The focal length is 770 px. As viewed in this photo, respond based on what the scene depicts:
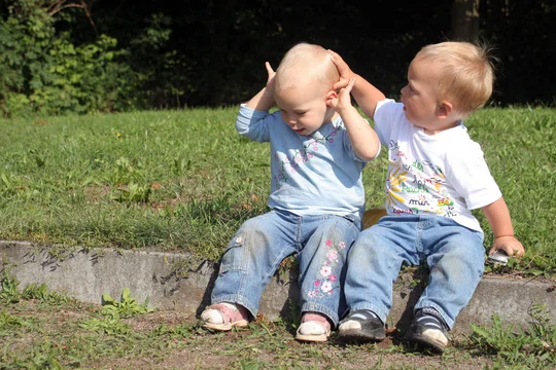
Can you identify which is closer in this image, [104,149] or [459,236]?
[459,236]

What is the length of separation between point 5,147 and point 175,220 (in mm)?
3198

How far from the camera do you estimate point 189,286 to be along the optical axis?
12.1 feet

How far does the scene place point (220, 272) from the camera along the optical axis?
353 cm

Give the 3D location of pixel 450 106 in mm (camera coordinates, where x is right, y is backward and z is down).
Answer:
(775, -3444, -354)

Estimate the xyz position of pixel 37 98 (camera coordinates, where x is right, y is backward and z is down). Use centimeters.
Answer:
(-448, -1433, -162)

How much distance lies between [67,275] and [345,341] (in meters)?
1.49

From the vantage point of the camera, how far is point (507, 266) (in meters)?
3.36

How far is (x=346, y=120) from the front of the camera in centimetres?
343

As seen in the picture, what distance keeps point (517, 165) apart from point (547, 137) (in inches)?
43.2

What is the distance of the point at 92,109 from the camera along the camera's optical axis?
15002 mm

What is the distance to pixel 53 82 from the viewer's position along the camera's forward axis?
14563mm

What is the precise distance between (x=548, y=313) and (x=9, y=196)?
324 cm

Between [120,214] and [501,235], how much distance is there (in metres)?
2.02

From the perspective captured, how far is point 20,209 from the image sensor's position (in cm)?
442

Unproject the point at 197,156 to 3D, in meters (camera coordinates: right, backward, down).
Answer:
(-0.60, -5.73, -0.21)

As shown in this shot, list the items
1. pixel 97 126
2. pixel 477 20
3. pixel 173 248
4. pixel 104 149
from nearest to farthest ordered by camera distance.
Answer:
pixel 173 248, pixel 104 149, pixel 97 126, pixel 477 20

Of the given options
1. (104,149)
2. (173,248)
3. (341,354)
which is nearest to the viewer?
(341,354)

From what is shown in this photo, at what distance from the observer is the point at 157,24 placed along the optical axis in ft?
51.8

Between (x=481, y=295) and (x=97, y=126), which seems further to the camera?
(x=97, y=126)

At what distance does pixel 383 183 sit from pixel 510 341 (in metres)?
1.94

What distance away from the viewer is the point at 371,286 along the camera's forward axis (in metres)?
3.28

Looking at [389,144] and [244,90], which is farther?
[244,90]
